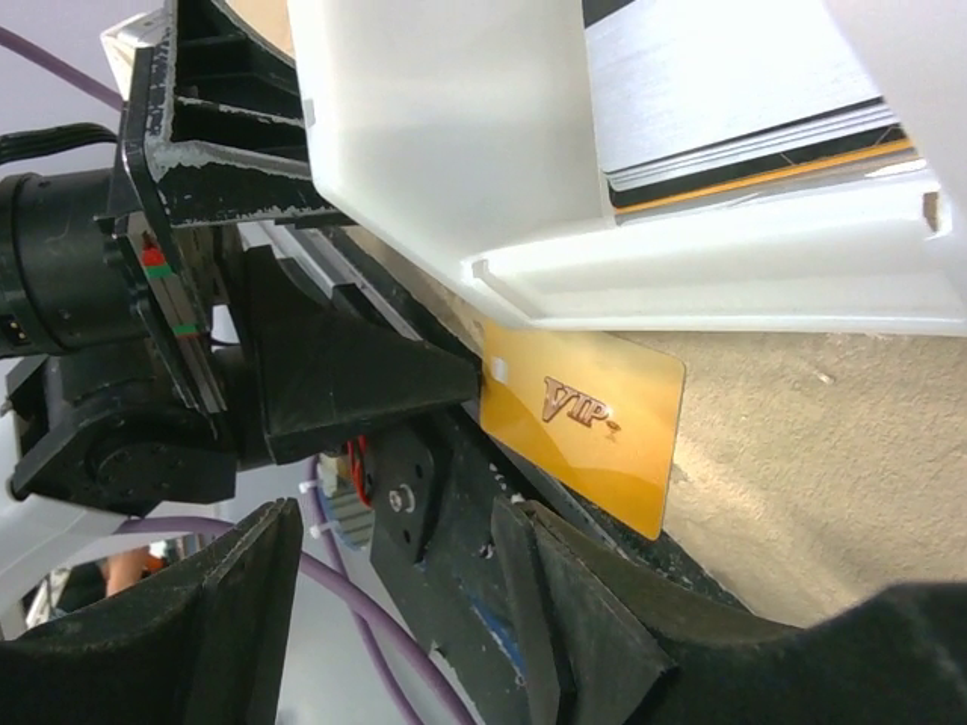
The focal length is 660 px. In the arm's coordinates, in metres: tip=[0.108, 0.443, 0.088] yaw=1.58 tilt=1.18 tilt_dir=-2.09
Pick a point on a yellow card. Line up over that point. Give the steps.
Yellow card: at (583, 391)
Going straight down, the gripper lands at: (655, 468)
Offset right in the image ~ -0.029 m
Offset up in the image ~ 0.014 m
Image right, in the arm's axes = (cos(yaw), sin(yaw)) = (cos(1.58), sin(1.58)) = (-0.009, 1.000)
Image up, in the arm's axes = (-sin(yaw), cos(yaw)) = (-1.000, -0.009)
Move = offset right * image right + offset up * image up = -0.029 * (-0.009, 1.000) + 0.014 * (-1.000, -0.009) = (-0.014, -0.029) m
New position = tip + move = (0.108, 0.443) + (-0.014, -0.029) = (0.094, 0.414) m
Length of the move = sqrt((-0.014)**2 + (-0.029)**2) = 0.032 m
Lined up to begin with (within 0.02 m)? 0.032 >= 0.02, so no
